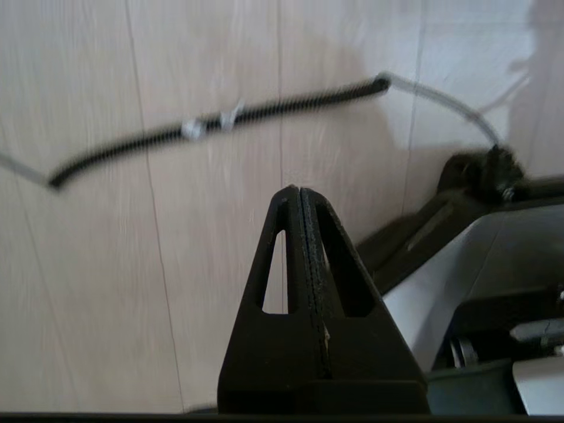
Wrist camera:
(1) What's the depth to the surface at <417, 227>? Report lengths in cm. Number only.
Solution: 43.3
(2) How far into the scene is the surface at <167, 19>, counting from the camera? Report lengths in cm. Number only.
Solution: 53.6
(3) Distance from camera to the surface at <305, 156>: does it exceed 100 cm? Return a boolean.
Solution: False
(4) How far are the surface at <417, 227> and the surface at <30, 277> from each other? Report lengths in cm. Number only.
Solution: 64.4
